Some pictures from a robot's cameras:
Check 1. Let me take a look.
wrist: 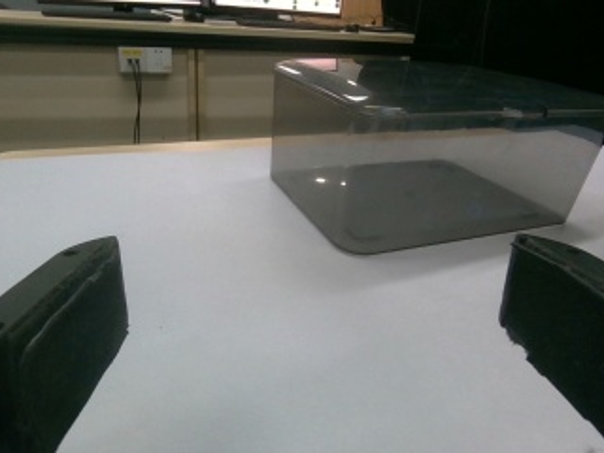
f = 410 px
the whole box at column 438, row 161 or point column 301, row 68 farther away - point column 301, row 68
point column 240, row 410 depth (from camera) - 16.8 cm
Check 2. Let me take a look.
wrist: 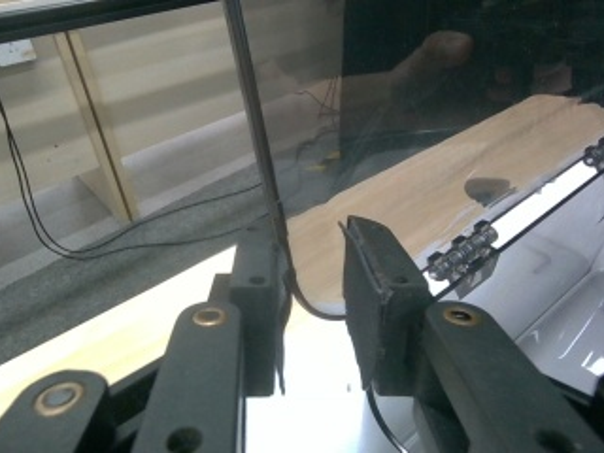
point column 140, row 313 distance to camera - 26.4 cm
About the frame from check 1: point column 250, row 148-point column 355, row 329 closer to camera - point column 355, row 329
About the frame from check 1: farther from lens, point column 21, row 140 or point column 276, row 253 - point column 21, row 140
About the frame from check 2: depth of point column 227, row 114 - 146.0 cm
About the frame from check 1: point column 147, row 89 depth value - 138.0 cm
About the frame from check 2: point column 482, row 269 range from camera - 11.7 cm
